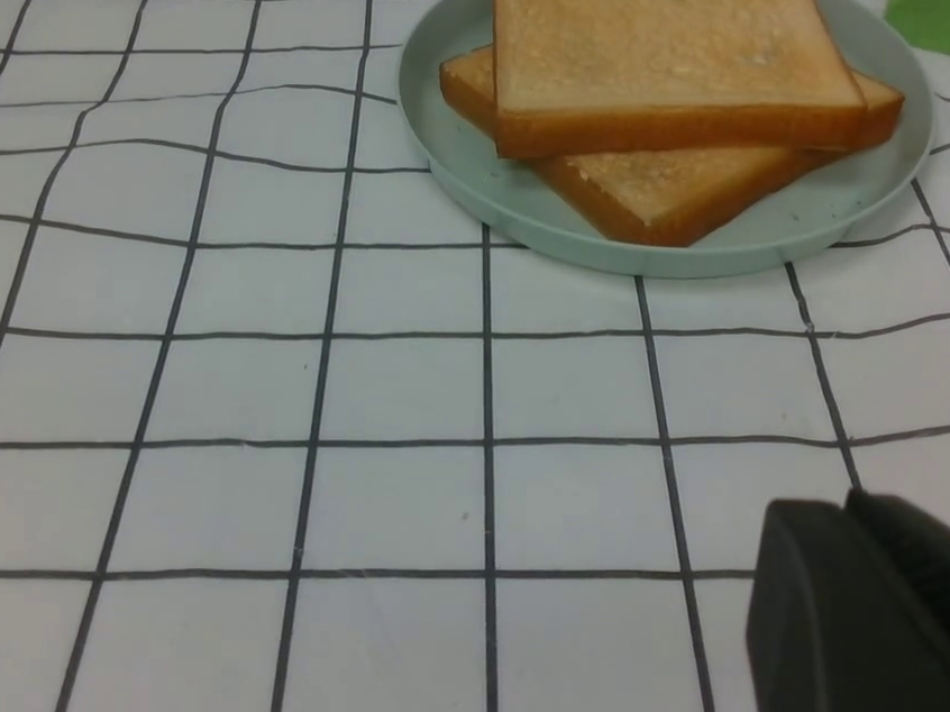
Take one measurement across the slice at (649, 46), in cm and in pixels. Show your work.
Physical size ≈ 11.4 cm
Opposite edges: (495, 50), (834, 43)
Size in pixels = √((834 - 495)² + (50 - 43)²) = 339 px
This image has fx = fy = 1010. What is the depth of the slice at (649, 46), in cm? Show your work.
Depth = focal length × physical size / size in pixels = 1010 × 11.4 / 339 = 34.0 cm
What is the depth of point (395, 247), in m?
0.33
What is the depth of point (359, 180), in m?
0.35
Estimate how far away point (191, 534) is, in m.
0.26
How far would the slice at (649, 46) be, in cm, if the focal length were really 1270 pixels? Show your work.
Depth = focal length × physical size / size in pixels = 1270 × 11.4 / 339 = 42.7 cm
